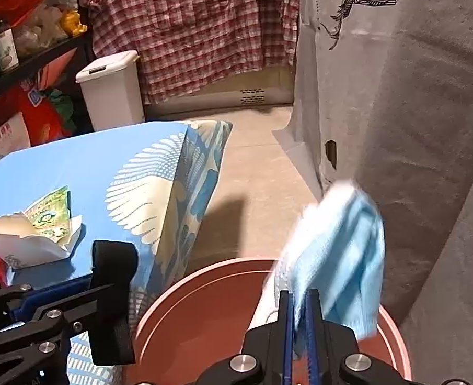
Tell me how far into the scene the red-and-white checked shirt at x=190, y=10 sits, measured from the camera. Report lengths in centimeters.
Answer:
About 106.2 cm
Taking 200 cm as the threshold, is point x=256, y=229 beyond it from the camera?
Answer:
Nope
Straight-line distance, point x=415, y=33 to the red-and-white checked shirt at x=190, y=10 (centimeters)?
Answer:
About 105.9 cm
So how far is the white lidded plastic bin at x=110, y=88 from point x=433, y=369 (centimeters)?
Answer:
About 115.0 cm
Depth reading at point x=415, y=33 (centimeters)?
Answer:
About 21.6 cm
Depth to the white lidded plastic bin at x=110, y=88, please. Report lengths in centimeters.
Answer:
About 102.6 cm
